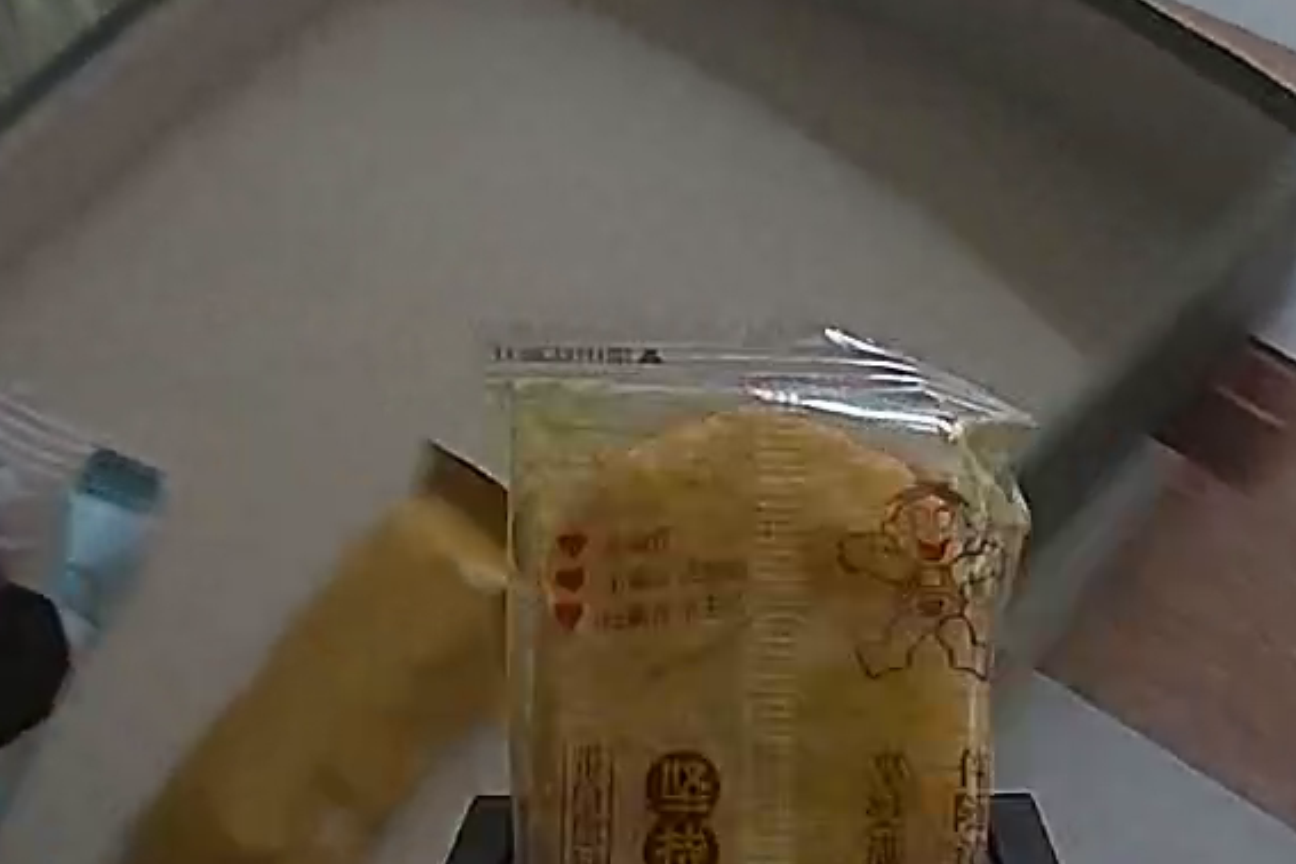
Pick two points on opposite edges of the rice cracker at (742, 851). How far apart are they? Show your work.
True size ≈ 3.5 cm
Edges: (521, 854), (978, 848)
Size in pixels = √((978 − 521)² + (854 − 848)²) = 457 px
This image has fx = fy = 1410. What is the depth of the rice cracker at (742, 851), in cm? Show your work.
Depth = focal length × true size ÷ size in pixels = 1410 × 3.5 ÷ 457 = 10.8 cm
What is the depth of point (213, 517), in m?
0.231
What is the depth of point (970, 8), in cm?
23.3
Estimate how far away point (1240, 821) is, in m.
0.175
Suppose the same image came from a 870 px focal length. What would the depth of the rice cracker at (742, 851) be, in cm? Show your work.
Depth = focal length × true size ÷ size in pixels = 870 × 3.5 ÷ 457 = 6.7 cm
